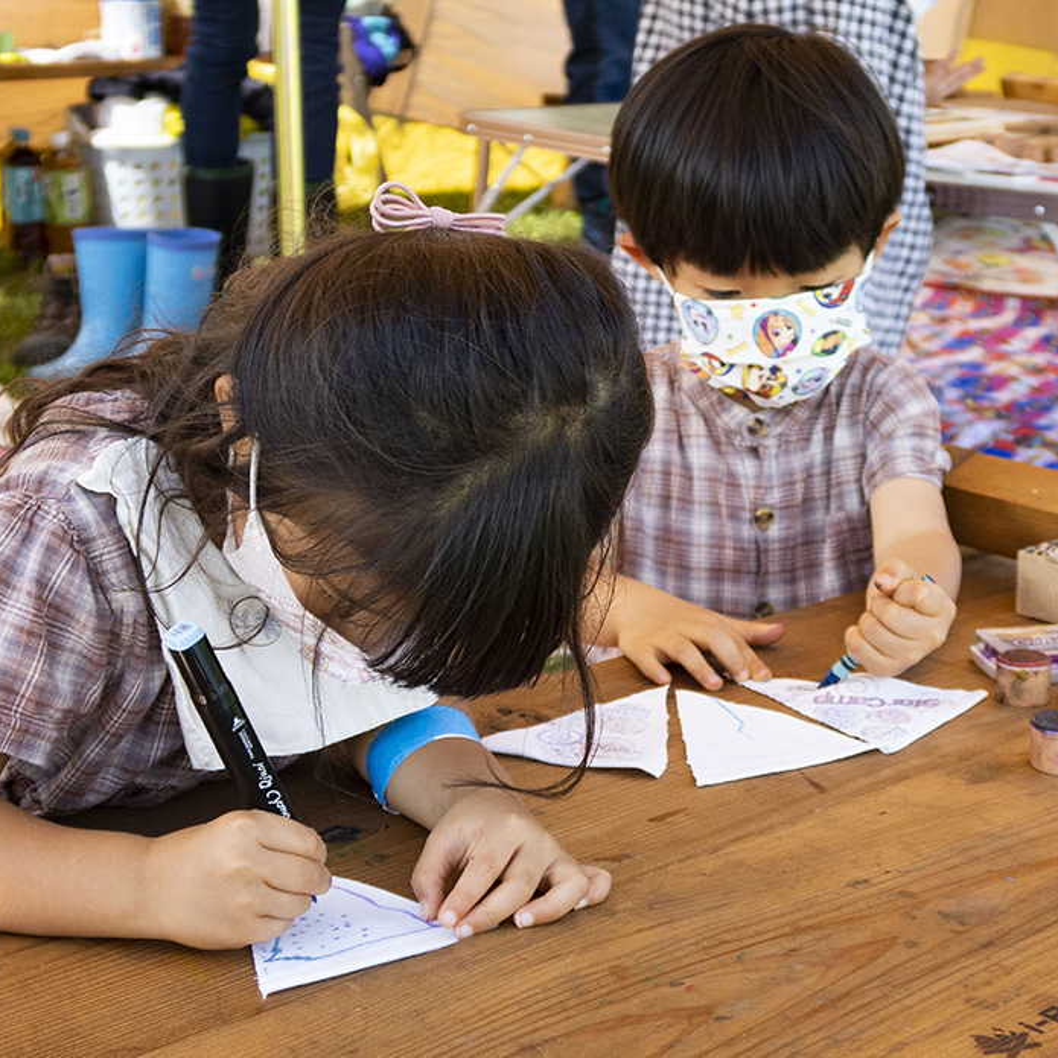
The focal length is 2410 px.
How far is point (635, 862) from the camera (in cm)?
124.8
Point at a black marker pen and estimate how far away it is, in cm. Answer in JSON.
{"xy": [226, 720], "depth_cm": 117.9}
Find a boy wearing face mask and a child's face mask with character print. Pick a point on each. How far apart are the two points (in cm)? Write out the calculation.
Boy wearing face mask: pixel (769, 364), depth ≈ 164.0 cm
Child's face mask with character print: pixel (774, 340), depth ≈ 162.9 cm
Offset across the image ≈ 1.5 cm
Depth offset = 164.0 - 162.9 = 1.1 cm
Straight-line distance = √(offset across the image² + depth offset²) = √(1.5² + 1.1²) = 1.9 cm
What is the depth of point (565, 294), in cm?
118.8
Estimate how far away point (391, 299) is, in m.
1.162
